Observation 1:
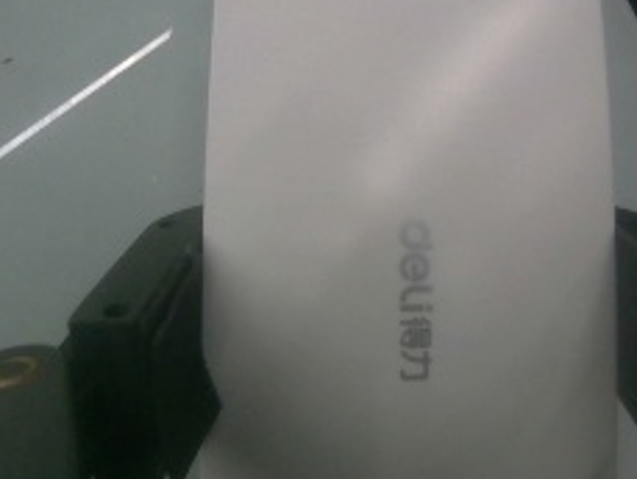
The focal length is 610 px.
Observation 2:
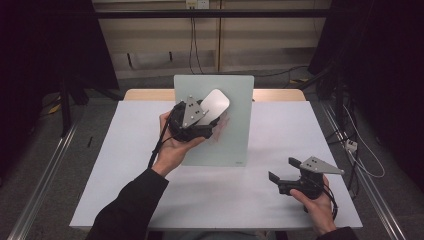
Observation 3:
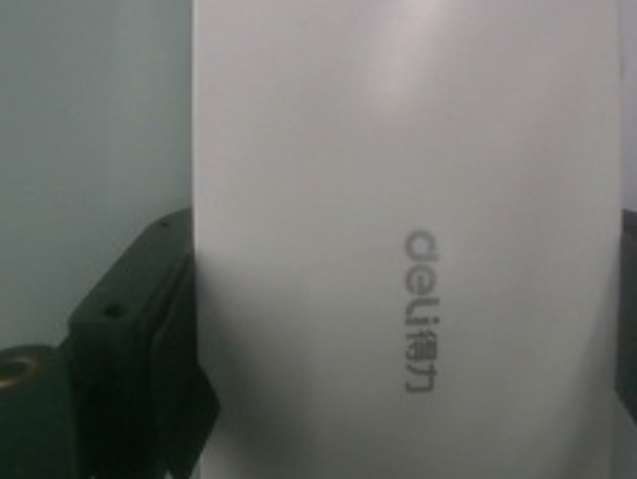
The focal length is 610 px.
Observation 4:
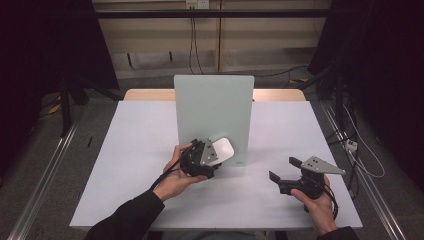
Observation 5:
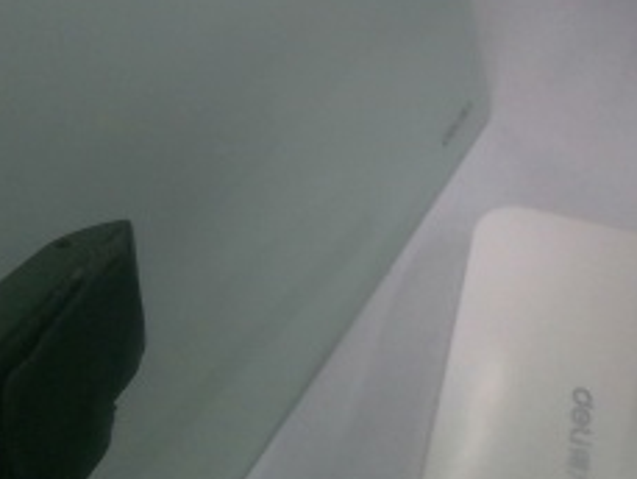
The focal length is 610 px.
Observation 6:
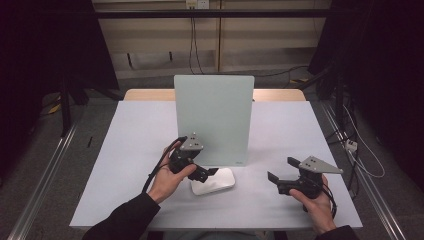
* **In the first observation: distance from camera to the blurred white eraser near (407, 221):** 83 mm
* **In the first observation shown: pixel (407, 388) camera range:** 84 mm
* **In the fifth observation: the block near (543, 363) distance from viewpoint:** 151 mm
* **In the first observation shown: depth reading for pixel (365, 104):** 84 mm
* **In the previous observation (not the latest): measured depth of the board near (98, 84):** 102 mm
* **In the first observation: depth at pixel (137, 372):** 69 mm
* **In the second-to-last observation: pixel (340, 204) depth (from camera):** 164 mm
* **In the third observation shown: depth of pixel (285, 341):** 85 mm
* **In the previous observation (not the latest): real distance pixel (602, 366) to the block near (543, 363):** 15 mm
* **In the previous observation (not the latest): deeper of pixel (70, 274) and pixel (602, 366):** pixel (602, 366)
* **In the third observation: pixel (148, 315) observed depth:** 71 mm
